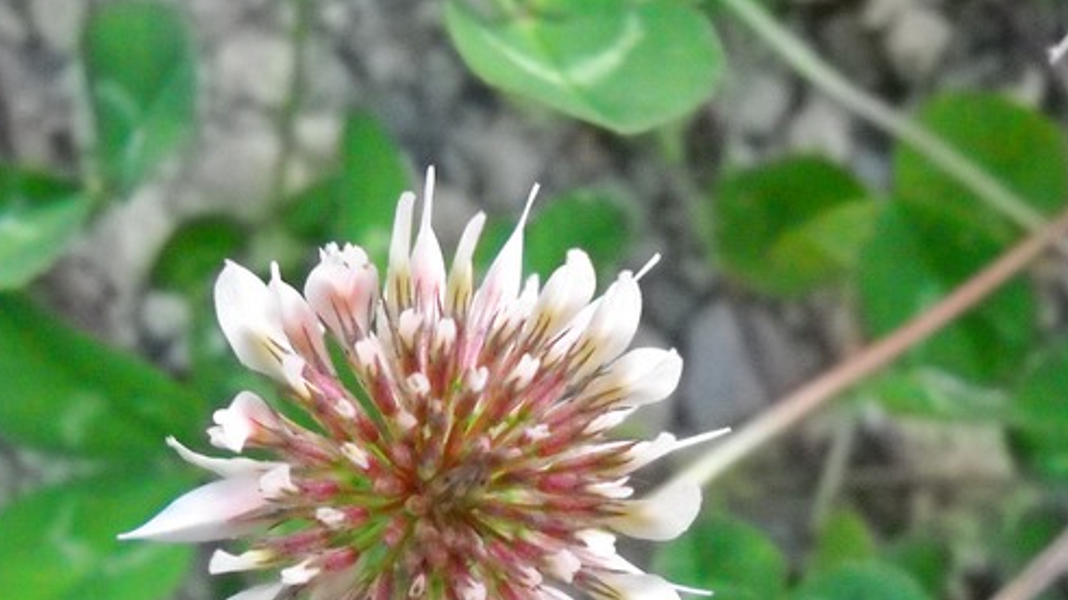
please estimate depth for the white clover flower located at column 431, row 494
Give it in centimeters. 12.2
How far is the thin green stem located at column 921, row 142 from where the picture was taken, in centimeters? 16.3
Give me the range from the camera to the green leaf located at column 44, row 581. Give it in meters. 0.144
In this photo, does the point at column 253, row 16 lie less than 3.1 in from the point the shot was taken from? nope
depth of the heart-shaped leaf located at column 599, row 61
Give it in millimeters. 142
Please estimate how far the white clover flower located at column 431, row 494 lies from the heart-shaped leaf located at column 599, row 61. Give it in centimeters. 2.7
